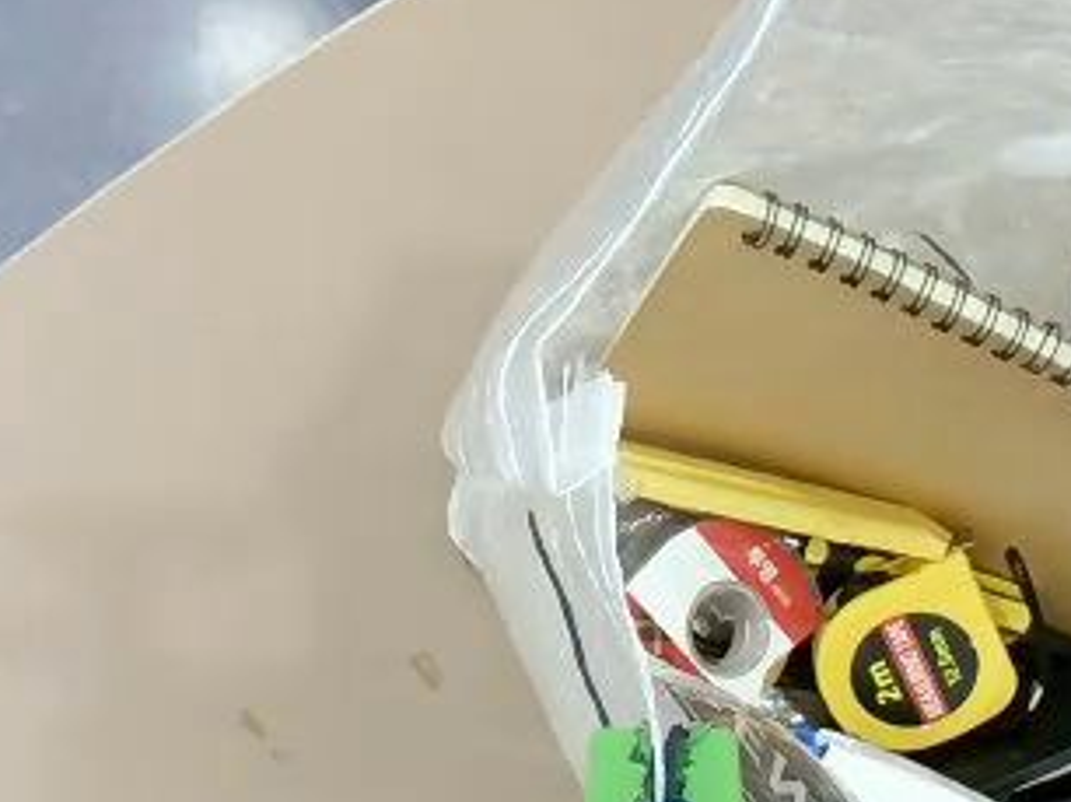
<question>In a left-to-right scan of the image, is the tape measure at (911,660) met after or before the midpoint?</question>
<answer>After</answer>
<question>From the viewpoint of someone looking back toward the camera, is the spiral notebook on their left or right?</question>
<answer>Left</answer>
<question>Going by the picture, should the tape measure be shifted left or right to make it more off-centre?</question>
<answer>Right</answer>
